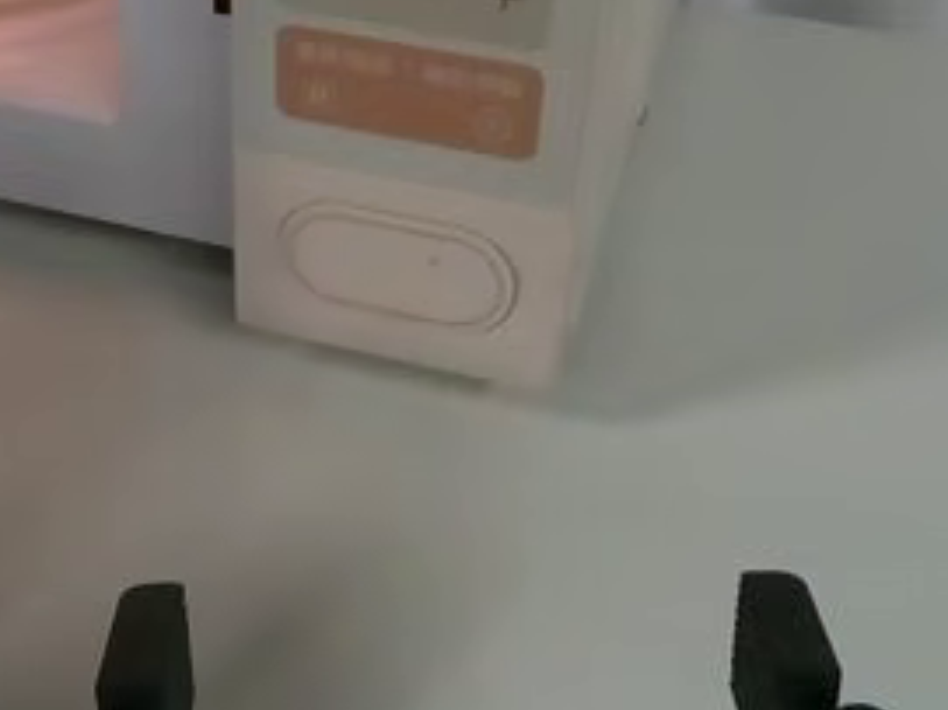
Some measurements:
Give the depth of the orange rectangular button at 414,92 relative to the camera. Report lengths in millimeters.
About 295 mm from the camera.
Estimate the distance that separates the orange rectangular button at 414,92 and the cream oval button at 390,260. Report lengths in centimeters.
Estimated: 4.6 cm.
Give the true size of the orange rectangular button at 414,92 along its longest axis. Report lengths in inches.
That's around 2.3 in.
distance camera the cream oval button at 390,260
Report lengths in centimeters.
Depth: 32.0 cm.
